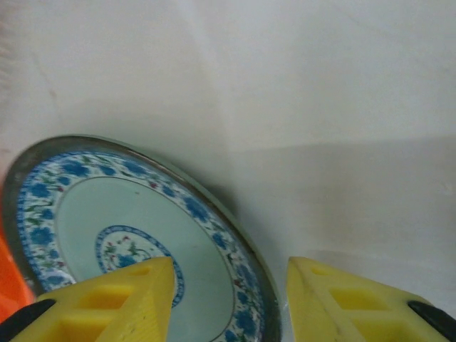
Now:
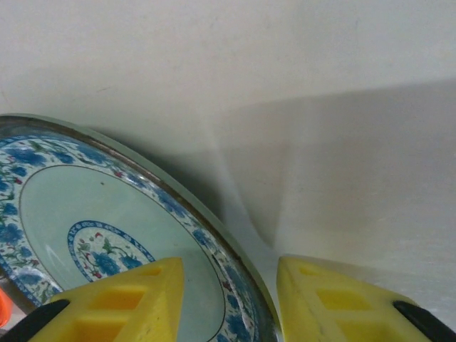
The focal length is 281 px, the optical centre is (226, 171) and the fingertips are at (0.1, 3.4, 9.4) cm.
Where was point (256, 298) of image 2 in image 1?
[265, 290]
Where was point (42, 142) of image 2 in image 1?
[92, 157]
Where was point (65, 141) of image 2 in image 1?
[114, 157]
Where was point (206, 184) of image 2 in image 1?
[233, 196]
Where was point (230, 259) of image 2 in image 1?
[244, 257]
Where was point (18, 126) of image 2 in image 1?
[77, 143]
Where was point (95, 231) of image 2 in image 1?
[124, 235]
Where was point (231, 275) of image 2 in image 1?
[242, 273]
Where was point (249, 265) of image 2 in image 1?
[261, 259]
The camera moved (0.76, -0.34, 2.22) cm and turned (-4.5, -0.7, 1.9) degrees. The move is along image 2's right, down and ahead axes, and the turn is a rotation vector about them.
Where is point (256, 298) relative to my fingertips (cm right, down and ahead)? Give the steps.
Same point in image 1: (265, 290)
Lens distortion: small
Corrected for the turn = (265, 290) rotated by (4.5, 0.7, -1.9) degrees = (271, 264)
Parallax in y = 264 - 298 = -34 px
Pixels from centre = 264 - 171 = 93 px
Depth = (focal length · move down - pixels from centre · move ahead) / parallax = (281 · (-0.34) - 93 · 2.22) / (-34) = (-95.54 - 206.46) / (-34) = -302 / (-34) = 8.9 cm
Right of the camera = (x - centre x) · depth / focal length = (256 - 226) · 8.9 / 281 = 1.0 cm
Down from the camera = (y - centre y) · depth / focal length = (298 - 171) · 8.9 / 281 = 4.0 cm
From the fingertips = (right, down, depth) - fingertips = (1.0, 4.0, 8.9) - (0.1, 3.4, 9.4) = (0.9, 0.6, -0.5) cm
Between the fingers? yes
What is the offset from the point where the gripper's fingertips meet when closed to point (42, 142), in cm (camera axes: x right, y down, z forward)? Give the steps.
Same point in image 1: (92, 157)
Lens distortion: small
Corrected for the turn = (92, 157) rotated by (4.5, 0.7, -1.9) degrees = (95, 139)
Parallax in x = 95 - 42 = 53 px
Pixels from centre = 95 - 226 = -131 px
Depth = (focal length · move right - pixels from centre · move ahead) / parallax = (281 · 0.76 - (-131) · 2.22) / 53 = (213.56 - (-290.82)) / 53 = 504.38 / 53 = 9.5 cm
Right of the camera = (x - centre x) · depth / focal length = (42 - 226) · 9.5 / 281 = -6.2 cm
Down from the camera = (y - centre y) · depth / focal length = (142 - 171) · 9.5 / 281 = -1.0 cm
From the fingertips = (right, down, depth) - fingertips = (-6.2, -1.0, 9.5) - (0.1, 3.4, 9.4) = (-6.3, -4.4, 0.1) cm
Between the fingers? no
